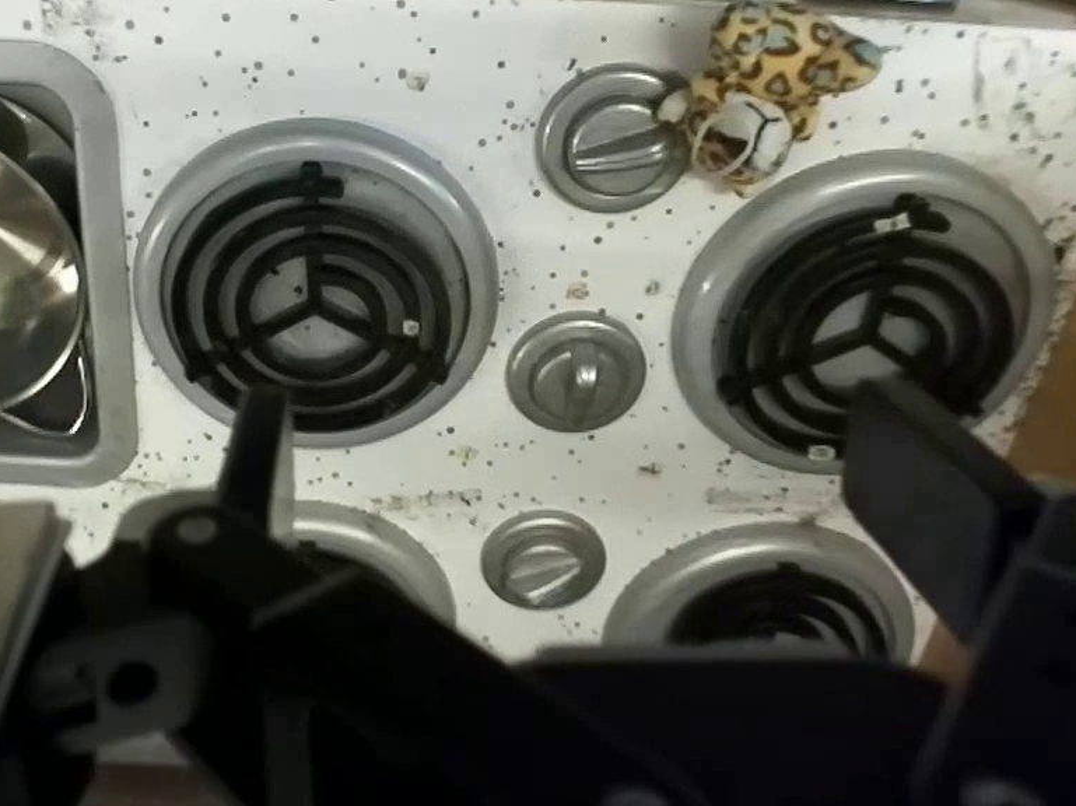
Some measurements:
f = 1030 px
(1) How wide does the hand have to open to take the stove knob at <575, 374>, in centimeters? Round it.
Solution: 5 centimeters.
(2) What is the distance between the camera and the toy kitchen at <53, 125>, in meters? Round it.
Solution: 0.36 meters.
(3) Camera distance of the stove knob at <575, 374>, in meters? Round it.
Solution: 0.40 meters.
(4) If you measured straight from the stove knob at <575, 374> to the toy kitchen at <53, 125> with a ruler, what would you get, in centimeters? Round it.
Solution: 21 centimeters.
